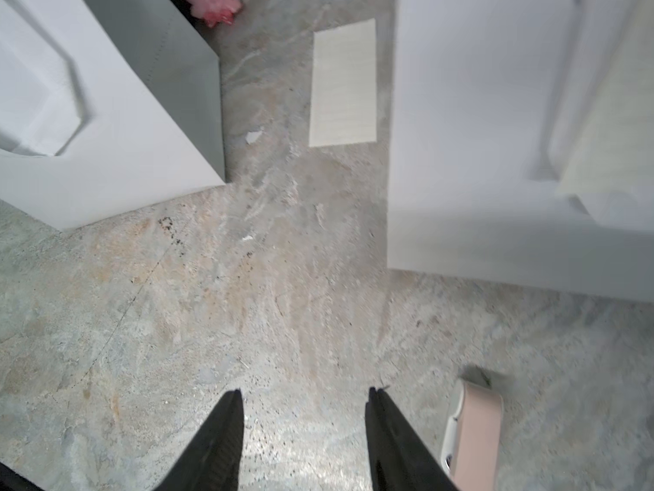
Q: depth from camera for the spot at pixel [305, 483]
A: 243 mm.
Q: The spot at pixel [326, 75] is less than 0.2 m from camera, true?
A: Nope.
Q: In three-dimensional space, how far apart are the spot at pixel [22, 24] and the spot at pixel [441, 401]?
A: 384 mm.
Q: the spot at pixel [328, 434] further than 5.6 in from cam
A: Yep.
